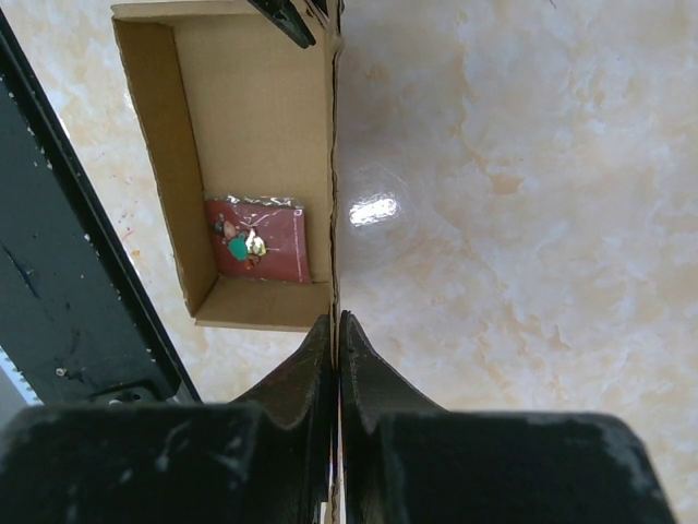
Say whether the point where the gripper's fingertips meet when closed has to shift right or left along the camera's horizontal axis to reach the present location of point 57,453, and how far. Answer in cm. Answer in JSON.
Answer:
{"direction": "left", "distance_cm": 1.8}

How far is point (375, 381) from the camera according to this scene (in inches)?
3.49

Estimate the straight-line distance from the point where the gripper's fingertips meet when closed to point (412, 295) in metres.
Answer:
0.18

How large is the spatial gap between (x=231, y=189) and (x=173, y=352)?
0.15 m

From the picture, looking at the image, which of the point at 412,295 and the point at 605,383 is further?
the point at 605,383

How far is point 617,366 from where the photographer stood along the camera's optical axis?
0.35 meters

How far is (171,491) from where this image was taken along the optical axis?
0.097ft

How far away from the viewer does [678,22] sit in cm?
24.9

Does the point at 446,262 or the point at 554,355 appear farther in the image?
the point at 554,355

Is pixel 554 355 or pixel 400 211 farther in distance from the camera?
pixel 554 355

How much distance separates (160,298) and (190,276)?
77 mm

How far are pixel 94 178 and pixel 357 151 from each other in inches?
7.23

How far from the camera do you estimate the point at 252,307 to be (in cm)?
28.9

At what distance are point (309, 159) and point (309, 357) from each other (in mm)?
193

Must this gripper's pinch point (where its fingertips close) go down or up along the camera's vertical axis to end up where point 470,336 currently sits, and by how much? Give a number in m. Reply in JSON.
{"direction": "down", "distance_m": 0.037}

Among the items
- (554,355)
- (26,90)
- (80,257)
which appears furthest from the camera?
(554,355)

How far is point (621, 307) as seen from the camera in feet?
1.07

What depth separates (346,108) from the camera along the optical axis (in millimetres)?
272

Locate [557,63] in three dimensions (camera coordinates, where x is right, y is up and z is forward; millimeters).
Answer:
(128, 124, 259)

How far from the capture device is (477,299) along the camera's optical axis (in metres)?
0.33

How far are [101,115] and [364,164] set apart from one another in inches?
6.91

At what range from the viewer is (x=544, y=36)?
25.3cm

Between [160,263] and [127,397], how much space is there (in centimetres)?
13.0

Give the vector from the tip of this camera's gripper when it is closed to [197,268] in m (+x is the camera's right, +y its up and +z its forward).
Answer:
(-0.096, 0.019, 0.134)

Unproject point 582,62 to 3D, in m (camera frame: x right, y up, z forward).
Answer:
(0.143, 0.124, 0.259)

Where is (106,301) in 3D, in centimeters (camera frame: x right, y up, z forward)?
(-18.9, -2.8, 33.1)

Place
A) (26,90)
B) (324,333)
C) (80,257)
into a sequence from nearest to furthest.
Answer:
(324,333) → (26,90) → (80,257)
